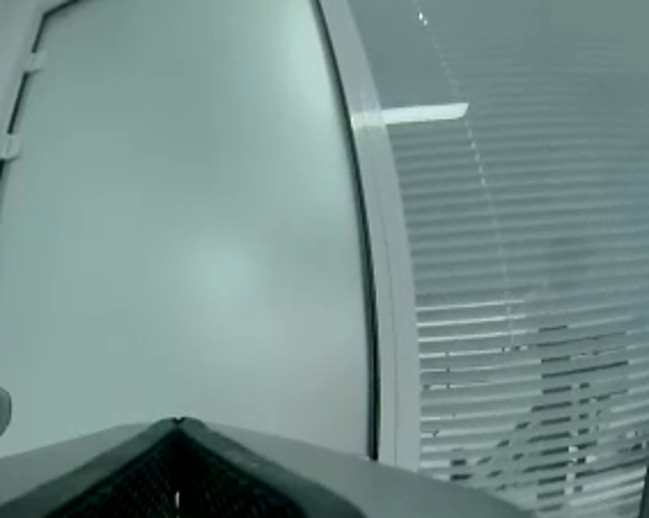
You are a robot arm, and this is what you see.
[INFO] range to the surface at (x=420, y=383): 0.52 m
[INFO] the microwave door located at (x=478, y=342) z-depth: not visible
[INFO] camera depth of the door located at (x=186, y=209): 0.60 m
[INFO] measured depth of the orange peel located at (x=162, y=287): no orange peel in view
